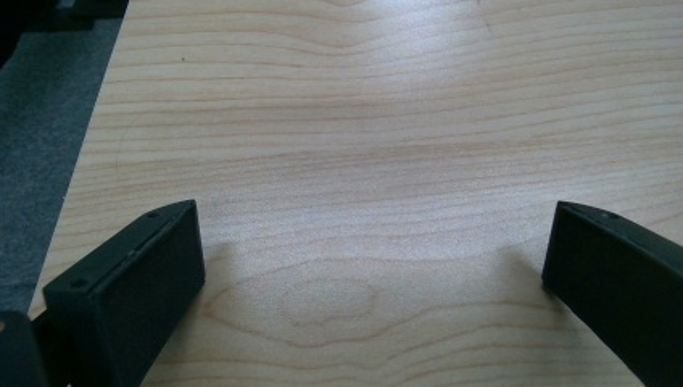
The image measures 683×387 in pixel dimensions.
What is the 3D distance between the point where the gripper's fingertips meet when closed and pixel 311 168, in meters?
0.025

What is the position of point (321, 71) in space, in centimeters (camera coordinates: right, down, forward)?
(-0.8, -4.6, 13.0)

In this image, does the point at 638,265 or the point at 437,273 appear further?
the point at 437,273

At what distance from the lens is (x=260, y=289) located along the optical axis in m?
0.095

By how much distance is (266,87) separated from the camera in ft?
0.417

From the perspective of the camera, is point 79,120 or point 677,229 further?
point 79,120

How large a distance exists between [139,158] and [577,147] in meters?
0.145

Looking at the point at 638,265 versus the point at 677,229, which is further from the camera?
the point at 677,229

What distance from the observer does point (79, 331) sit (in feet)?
0.183

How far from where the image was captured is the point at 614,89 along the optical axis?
12.7 centimetres

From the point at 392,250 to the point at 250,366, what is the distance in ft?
0.157

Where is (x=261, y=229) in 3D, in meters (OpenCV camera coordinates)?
(-0.024, 0.011, 0.103)

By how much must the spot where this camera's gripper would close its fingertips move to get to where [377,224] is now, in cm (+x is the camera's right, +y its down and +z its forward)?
(0.1, 0.2, -1.0)

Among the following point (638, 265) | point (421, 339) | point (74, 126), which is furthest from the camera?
point (74, 126)

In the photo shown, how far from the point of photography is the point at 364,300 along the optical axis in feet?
0.309

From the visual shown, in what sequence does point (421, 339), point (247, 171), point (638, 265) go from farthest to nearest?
point (247, 171) → point (421, 339) → point (638, 265)

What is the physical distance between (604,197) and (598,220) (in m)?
0.048

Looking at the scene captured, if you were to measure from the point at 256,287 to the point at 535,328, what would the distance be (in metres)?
0.075

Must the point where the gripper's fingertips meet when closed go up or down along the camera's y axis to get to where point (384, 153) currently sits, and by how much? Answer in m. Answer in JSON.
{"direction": "up", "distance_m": 0.020}

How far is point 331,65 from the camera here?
132 mm

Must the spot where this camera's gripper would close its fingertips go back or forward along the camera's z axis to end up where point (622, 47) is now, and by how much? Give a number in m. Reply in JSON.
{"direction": "forward", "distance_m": 0.023}

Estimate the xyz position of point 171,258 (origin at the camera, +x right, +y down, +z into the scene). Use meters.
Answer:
(-0.036, 0.014, 0.074)

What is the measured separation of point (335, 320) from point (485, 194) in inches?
2.33

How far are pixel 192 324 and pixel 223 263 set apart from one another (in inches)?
0.68

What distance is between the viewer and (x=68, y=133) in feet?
3.007

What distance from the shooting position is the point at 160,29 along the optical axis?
140mm

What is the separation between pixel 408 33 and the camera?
0.458 feet
